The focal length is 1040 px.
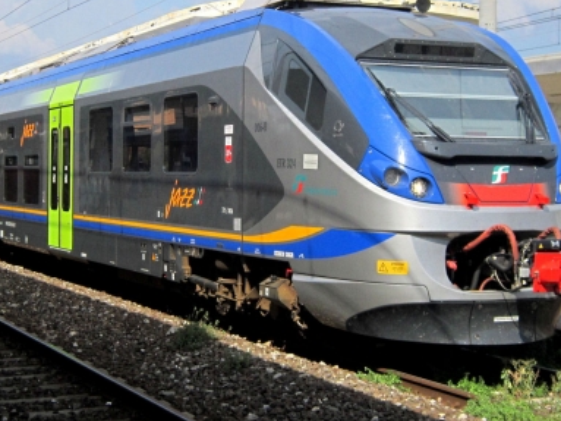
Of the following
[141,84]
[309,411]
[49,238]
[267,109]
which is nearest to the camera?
[309,411]

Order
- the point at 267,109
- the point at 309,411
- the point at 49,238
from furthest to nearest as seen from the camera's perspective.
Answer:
the point at 49,238
the point at 267,109
the point at 309,411

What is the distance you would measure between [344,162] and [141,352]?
3.03 metres

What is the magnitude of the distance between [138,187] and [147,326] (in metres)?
1.72

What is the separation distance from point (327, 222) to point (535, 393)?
2117 millimetres

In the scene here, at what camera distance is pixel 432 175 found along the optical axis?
832 cm

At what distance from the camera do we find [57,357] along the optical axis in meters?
9.51

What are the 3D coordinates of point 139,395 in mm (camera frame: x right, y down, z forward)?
(-1053, 1381, 7774)

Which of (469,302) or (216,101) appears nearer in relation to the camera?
(469,302)

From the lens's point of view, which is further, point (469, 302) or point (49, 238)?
point (49, 238)

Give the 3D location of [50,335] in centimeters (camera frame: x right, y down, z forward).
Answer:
(-253, 137, 1135)

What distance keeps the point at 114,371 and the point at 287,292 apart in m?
1.70

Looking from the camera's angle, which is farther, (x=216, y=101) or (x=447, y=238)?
(x=216, y=101)

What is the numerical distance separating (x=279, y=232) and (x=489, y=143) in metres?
1.98

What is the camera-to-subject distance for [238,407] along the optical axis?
800cm

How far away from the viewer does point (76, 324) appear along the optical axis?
39.2 ft

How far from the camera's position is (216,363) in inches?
372

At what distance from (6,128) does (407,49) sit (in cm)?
1049

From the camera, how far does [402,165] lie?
27.1ft

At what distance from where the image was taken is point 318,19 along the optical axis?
9.31m

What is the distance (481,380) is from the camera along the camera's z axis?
9.16m

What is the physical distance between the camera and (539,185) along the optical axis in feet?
29.4

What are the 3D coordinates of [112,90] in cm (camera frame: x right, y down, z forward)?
(-214, -153, 1307)
